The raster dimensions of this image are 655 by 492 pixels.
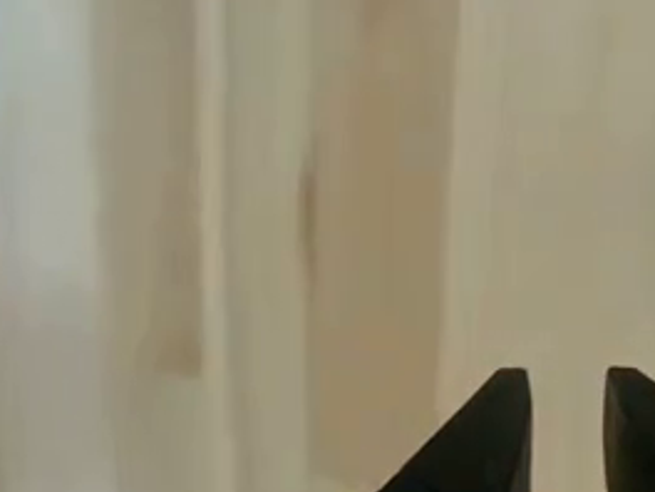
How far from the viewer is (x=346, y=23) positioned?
0.867 ft

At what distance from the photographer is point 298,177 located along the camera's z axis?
11.35 inches

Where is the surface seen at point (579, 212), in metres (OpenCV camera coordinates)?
(0.076, -0.010, 0.236)

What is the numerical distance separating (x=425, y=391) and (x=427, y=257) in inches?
1.91

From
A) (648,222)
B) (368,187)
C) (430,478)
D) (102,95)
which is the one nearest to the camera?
(430,478)

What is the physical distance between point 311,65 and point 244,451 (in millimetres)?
152

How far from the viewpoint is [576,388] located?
0.808 feet

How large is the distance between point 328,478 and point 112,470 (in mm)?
111

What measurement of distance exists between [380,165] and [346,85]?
28mm

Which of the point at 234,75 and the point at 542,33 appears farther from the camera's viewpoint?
the point at 234,75

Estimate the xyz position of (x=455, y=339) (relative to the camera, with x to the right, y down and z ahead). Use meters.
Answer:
(0.043, 0.031, 0.268)

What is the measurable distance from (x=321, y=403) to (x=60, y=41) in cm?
17.3

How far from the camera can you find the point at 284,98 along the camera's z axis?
28.6 centimetres

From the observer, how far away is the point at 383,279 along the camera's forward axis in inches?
10.95

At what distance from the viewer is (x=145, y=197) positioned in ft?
1.087

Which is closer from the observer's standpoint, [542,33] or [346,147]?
[542,33]

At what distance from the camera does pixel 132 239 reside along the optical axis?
0.339 m

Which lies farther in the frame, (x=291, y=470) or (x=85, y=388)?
(x=85, y=388)

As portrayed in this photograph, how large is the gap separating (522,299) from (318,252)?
0.077 metres

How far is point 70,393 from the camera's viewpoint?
37.1 centimetres

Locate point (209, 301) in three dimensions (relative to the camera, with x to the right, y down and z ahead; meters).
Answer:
(-0.044, 0.022, 0.324)

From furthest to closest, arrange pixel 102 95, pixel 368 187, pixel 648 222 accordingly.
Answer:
pixel 102 95 → pixel 368 187 → pixel 648 222

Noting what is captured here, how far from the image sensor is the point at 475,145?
248mm
